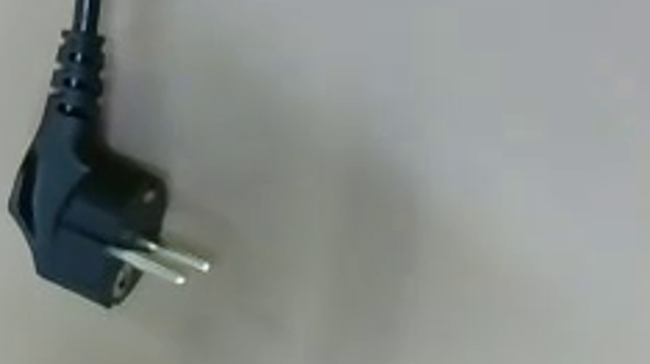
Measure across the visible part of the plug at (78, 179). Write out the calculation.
Actual span ~ 3.2 cm
Opposite edges: (12, 211), (125, 158)
Span in the image = sqrt((125 - 12)**2 + (211 - 158)**2) = 125 px
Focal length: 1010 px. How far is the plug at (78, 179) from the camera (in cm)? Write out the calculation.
Depth = focal length * actual span / span in the image = 1010 * 3.2 / 125 = 25.9 cm
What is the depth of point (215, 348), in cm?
27.8
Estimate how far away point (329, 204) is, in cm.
27.6
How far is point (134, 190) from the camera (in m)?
0.251
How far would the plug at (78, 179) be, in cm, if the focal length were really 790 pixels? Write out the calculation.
Depth = focal length * actual span / span in the image = 790 * 3.2 / 125 = 20.2 cm
